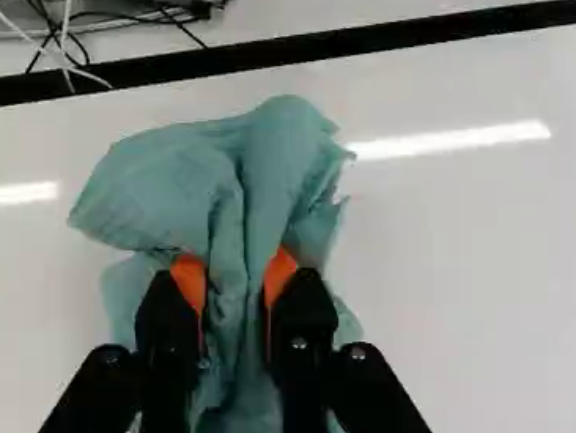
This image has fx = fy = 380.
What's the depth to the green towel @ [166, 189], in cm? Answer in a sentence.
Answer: The distance between the lens and the green towel @ [166, 189] is 12.6 cm.
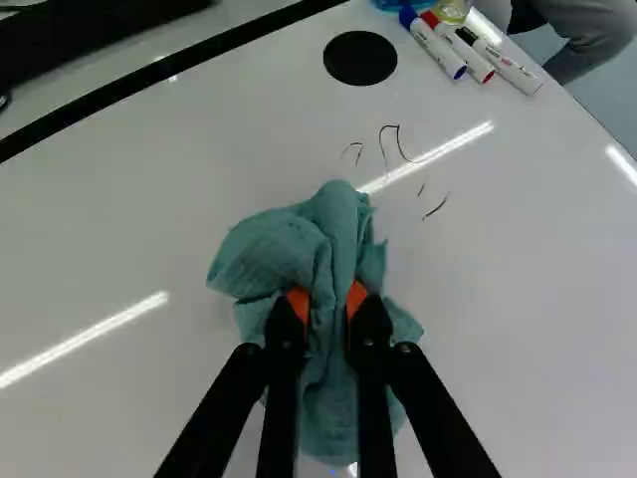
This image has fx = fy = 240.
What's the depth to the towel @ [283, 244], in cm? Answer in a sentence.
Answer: The distance between the lens and the towel @ [283, 244] is 12.4 cm.
